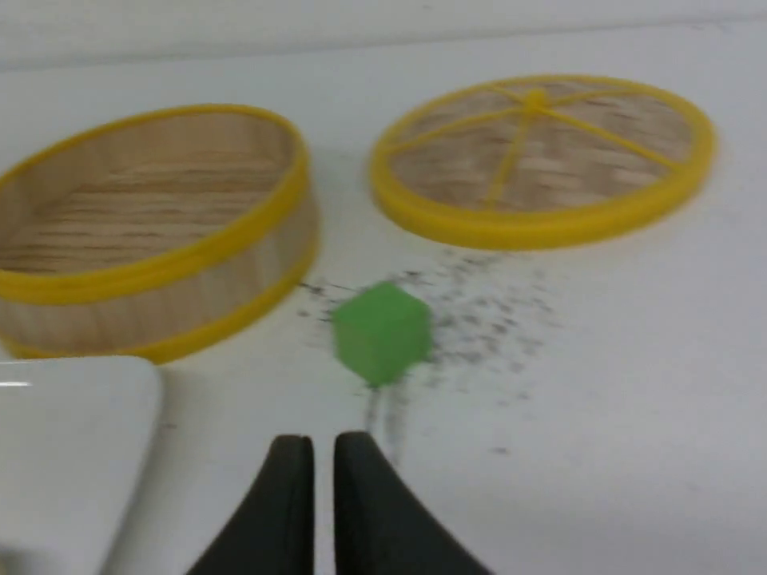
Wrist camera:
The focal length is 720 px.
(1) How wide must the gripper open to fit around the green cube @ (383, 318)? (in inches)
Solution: roughly 2.1 inches
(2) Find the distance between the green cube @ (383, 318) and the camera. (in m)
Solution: roughly 0.348 meters
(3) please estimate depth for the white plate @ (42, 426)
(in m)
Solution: roughly 0.378 meters
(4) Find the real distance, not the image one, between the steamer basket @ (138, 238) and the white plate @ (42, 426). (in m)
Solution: roughly 0.146 meters
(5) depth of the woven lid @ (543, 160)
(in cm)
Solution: roughly 44.6 centimeters
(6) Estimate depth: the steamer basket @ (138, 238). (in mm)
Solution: roughly 474 millimeters
